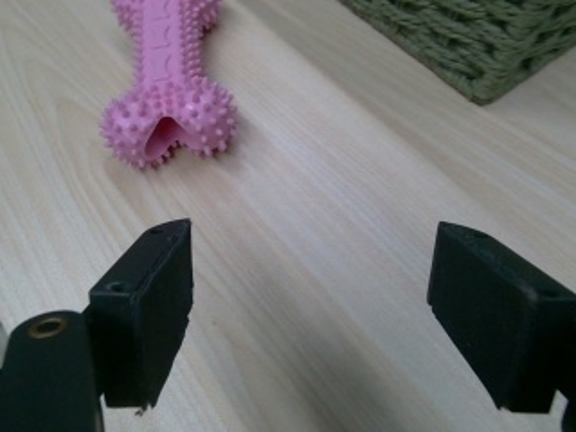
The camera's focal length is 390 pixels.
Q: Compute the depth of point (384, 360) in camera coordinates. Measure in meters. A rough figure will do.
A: approximately 0.14 m
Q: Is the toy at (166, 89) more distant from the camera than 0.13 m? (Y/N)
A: Y
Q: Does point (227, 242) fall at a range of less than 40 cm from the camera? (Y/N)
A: Y
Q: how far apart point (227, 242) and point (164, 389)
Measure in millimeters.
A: approximately 60 mm
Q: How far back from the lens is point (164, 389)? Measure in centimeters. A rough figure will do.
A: approximately 14 cm
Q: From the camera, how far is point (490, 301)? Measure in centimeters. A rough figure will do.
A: approximately 8 cm
